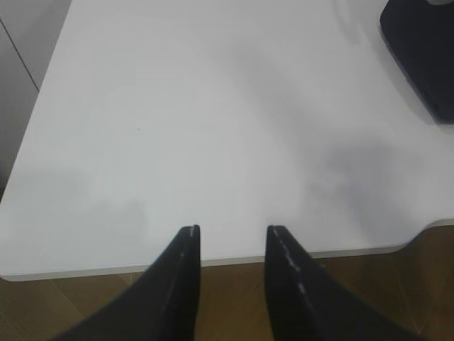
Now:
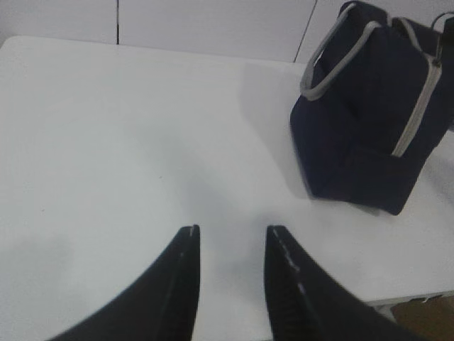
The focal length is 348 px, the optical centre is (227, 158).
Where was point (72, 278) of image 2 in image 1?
[170, 190]
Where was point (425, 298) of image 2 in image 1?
out of view
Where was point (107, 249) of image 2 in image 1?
[198, 165]
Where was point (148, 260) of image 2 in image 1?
[238, 176]
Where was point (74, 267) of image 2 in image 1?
[171, 181]
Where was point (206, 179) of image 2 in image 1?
[291, 97]
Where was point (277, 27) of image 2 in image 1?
out of view
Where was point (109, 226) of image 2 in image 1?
[198, 145]
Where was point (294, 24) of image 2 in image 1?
out of view
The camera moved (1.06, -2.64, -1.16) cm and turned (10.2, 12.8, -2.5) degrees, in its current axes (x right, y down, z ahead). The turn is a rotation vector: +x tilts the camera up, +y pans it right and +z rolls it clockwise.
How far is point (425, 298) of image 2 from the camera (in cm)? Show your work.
In image 1: out of view, so can't triangulate
Depth ~ 46.2 cm
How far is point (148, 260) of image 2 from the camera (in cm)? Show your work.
In image 1: (238, 176)
Lens distortion: small
Corrected for the turn = (238, 176) rotated by (-10.2, -12.8, 2.5) degrees = (156, 239)
Parallax in y = 239 - 260 = -21 px
Pixels from centre = 239 - 158 = 81 px
Depth = (focal length * move down - pixels from centre * move ahead) / parallax = (348 * (-2.64) - 81 * (-1.16)) / (-21) = (-918.72 - (-93.96)) / (-21) = -824.76 / (-21) = 39.3 cm
